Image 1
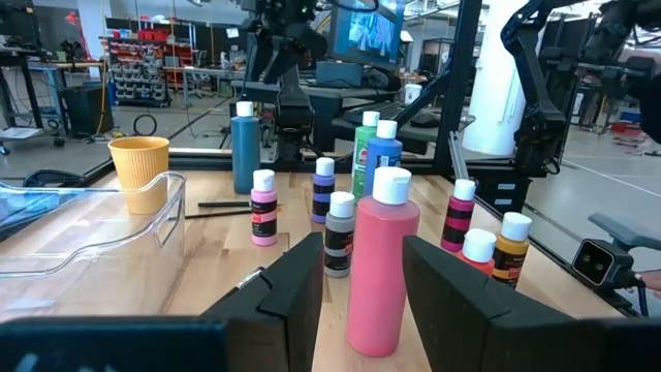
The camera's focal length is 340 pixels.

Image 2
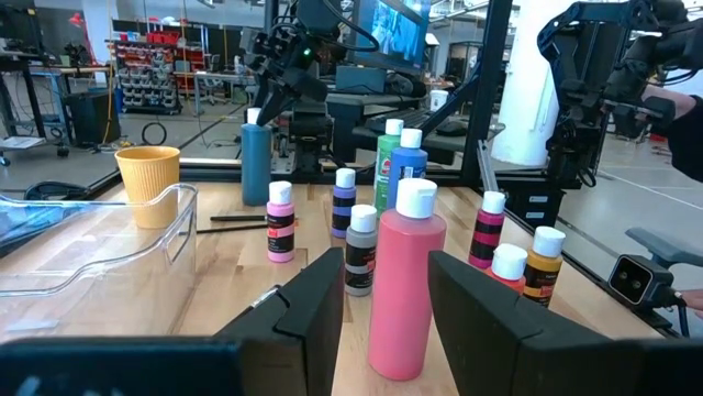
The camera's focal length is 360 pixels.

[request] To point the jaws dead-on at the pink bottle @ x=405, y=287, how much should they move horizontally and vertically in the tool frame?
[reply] right by 28 millimetres, down by 98 millimetres
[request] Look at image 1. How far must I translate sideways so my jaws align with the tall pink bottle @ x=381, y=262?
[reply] right by 28 millimetres
